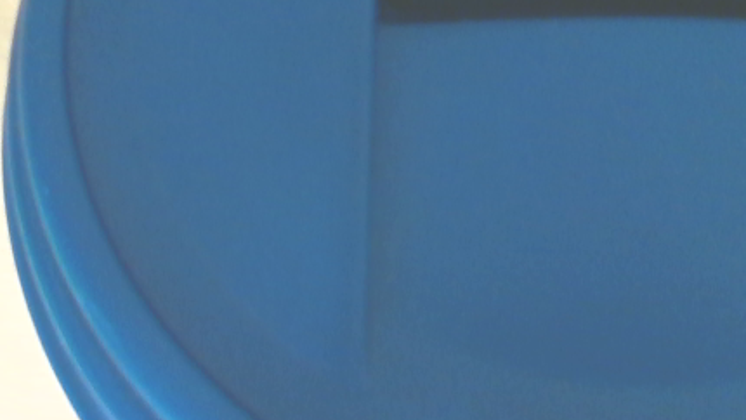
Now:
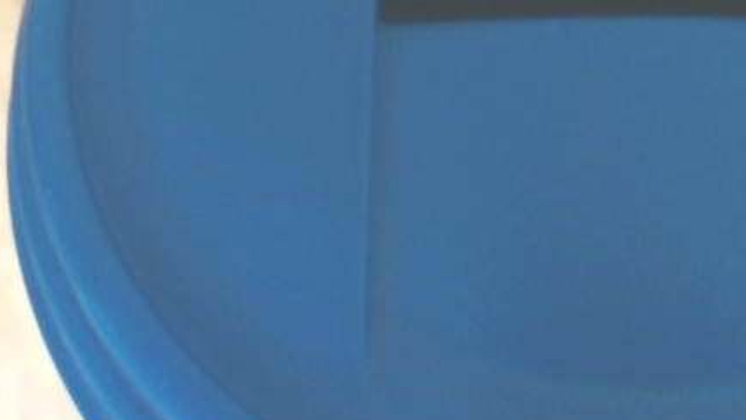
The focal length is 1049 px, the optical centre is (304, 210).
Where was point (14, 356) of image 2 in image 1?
out of view
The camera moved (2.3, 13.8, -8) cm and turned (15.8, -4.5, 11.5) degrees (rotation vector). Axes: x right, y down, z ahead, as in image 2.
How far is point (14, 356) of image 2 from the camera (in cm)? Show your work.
In image 1: out of view, so can't triangulate
Depth ≈ 44.2 cm
